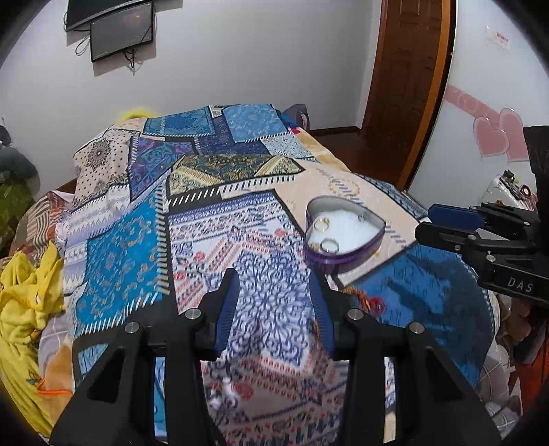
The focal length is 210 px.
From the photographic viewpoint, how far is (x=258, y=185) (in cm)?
33.5

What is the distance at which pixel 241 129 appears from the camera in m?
0.67

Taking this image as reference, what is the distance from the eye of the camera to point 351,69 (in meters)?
1.52

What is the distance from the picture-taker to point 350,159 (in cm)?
167.7

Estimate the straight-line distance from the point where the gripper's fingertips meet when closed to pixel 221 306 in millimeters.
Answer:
50

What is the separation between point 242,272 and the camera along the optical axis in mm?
230

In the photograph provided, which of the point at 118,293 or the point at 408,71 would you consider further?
the point at 408,71

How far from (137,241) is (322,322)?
25.7 centimetres

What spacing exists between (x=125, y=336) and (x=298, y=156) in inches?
24.50

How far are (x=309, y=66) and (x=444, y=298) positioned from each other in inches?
70.13

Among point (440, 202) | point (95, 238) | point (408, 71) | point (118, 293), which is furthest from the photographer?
point (408, 71)

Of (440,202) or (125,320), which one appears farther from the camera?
(440,202)

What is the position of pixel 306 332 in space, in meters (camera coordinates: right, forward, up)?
(0.030, 0.177, -0.105)

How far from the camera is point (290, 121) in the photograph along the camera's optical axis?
0.72 meters

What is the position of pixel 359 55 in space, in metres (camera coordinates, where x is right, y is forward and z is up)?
(0.809, 1.422, 1.584)

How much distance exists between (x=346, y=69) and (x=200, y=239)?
203.2 cm

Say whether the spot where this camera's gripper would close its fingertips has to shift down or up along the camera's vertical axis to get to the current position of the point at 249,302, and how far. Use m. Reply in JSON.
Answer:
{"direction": "down", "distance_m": 0.048}

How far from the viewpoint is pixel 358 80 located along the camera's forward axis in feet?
5.38

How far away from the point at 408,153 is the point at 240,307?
1983 mm

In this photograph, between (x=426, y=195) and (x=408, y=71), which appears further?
(x=408, y=71)

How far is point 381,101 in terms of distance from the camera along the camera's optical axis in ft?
5.31

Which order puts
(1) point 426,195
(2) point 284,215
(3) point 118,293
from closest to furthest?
(3) point 118,293 → (2) point 284,215 → (1) point 426,195

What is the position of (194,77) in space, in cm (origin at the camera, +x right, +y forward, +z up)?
(-51.6, 104.6, 92.2)

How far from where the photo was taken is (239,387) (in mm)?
123

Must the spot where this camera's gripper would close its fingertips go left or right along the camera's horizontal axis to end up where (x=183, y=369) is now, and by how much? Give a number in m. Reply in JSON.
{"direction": "left", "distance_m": 0.029}

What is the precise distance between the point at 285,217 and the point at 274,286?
0.11m

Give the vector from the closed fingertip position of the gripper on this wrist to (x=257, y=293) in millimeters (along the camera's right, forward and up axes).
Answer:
(-18, 80, -40)
